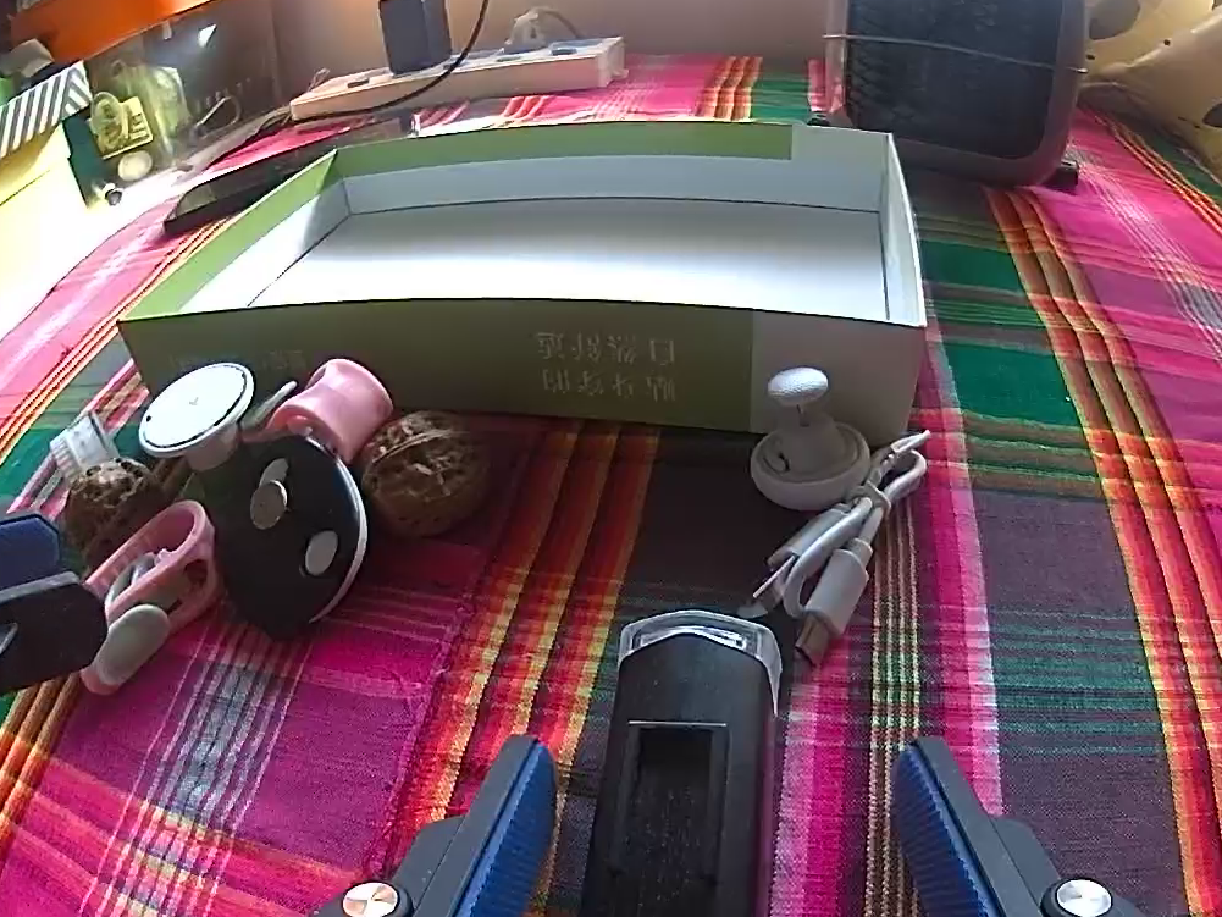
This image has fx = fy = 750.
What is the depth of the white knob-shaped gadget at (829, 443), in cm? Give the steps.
Actual size: about 2.1 cm
Endpoints: (772, 431), (869, 452)
Size in pixels = sqrt((869 - 772)^2 + (452 - 431)^2) = 99 px
Distance from the camera = focal length * actual size / size in pixels = 750 * 2.1 / 99 = 15.9 cm
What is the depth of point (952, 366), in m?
0.205
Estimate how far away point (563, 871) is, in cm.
11.5
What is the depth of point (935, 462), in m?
0.179
